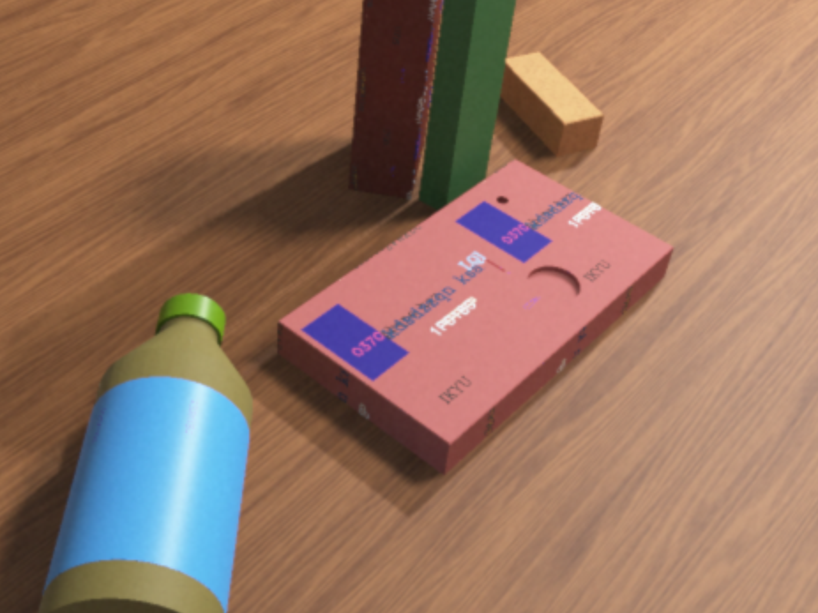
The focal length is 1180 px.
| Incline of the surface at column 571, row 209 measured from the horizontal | 0 degrees |
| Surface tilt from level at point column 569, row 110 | 0 degrees |
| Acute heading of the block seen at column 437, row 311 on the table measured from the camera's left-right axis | 50 degrees |
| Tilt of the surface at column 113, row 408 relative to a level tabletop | 36 degrees |
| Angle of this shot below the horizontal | 43 degrees |
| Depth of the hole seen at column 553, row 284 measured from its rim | 3 millimeters |
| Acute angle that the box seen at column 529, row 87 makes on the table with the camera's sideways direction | 63 degrees |
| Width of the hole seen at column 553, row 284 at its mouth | 27 millimeters |
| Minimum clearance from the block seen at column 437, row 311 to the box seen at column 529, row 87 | 45 millimeters |
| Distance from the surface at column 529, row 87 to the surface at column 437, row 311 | 208 millimeters |
